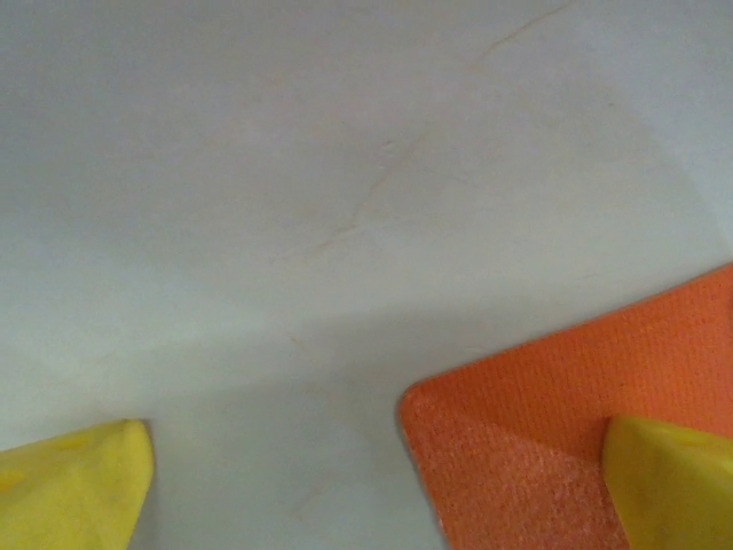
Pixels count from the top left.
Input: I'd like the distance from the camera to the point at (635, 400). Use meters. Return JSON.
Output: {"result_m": 0.094}
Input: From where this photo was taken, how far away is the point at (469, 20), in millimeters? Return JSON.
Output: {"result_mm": 80}
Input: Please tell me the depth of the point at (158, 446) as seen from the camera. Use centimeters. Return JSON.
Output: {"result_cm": 9.5}
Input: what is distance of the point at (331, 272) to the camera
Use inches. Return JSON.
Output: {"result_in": 3.5}
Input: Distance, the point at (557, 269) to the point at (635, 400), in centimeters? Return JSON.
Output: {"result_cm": 3.3}
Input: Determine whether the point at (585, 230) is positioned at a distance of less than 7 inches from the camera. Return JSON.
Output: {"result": true}
